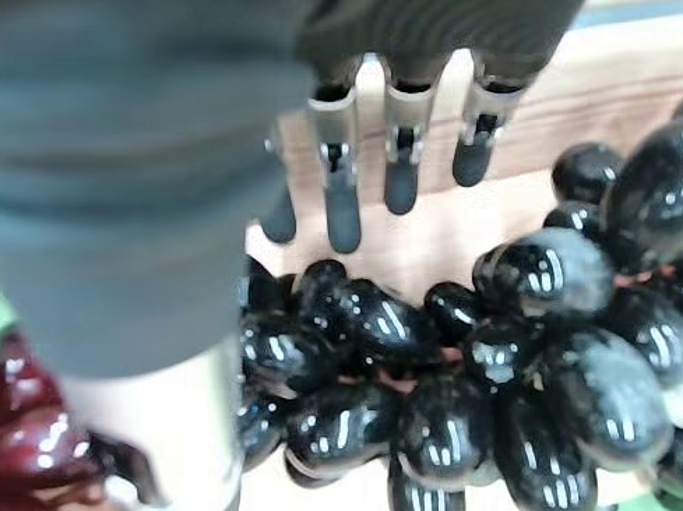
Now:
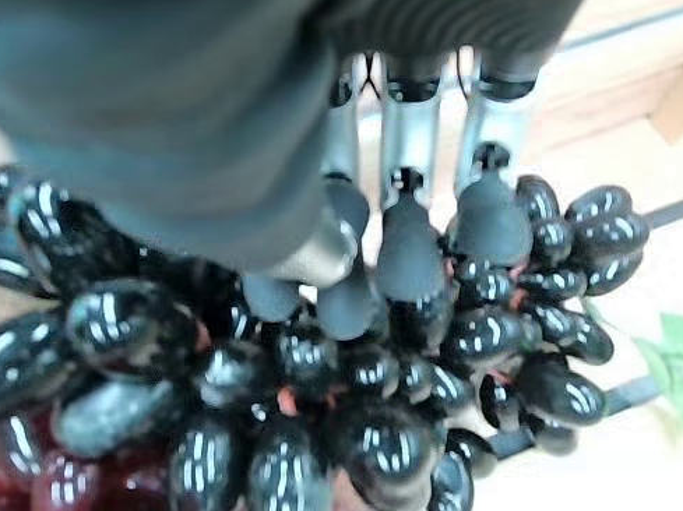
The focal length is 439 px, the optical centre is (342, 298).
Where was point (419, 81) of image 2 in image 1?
on the gripper
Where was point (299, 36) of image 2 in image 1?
on the gripper
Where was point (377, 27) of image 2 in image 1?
on the gripper
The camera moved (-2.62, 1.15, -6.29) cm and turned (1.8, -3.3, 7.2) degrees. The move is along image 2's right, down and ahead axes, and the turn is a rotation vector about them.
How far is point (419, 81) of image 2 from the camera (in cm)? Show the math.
In image 1: it moves with the camera, so can't triangulate
Depth by eye ≈ 10.8 cm
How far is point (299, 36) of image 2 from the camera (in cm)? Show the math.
In image 1: it moves with the camera, so can't triangulate
Depth by eye ≈ 5.4 cm
